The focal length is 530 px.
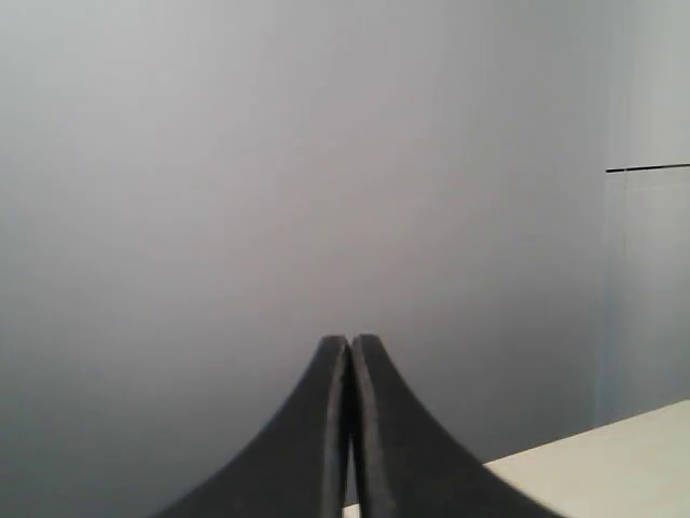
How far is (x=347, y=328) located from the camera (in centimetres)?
89.4

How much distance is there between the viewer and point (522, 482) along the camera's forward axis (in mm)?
738
